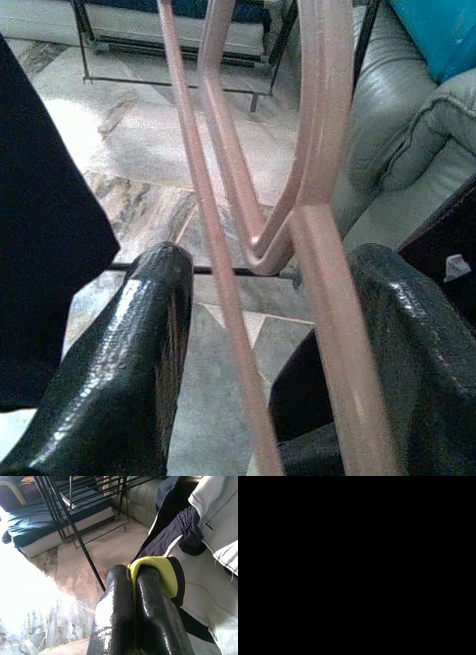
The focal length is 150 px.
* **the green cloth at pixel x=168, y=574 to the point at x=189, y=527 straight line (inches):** 3.7
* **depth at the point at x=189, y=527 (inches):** 6.3
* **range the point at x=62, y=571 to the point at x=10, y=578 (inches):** 14.3
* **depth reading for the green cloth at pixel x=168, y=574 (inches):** 3.6
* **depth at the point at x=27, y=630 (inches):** 31.0
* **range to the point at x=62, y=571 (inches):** 40.6
